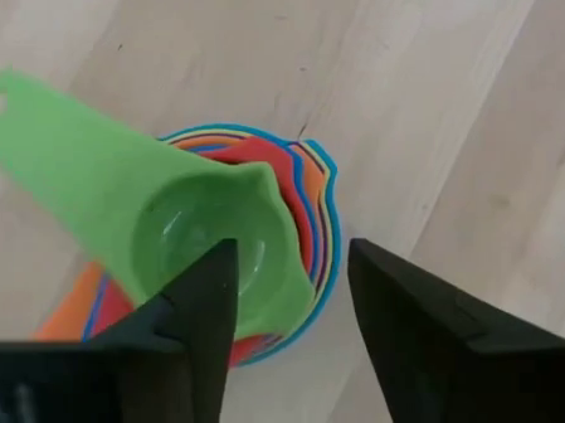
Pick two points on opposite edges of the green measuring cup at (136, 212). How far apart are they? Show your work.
Physical span ≈ 4.5 cm
Endpoints: (113, 275), (162, 143)
Apparent span = √((162 - 113)² + (275 - 143)²) = 141 px
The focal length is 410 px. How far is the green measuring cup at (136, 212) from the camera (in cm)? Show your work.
Distance from the camera = focal length · physical span / apparent span = 410 · 4.5 / 141 = 13.1 cm
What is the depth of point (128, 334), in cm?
6.0
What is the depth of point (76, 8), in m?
0.212
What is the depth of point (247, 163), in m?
0.134
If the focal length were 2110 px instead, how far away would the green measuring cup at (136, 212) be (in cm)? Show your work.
Distance from the camera = focal length · physical span / apparent span = 2110 · 4.5 / 141 = 67.3 cm
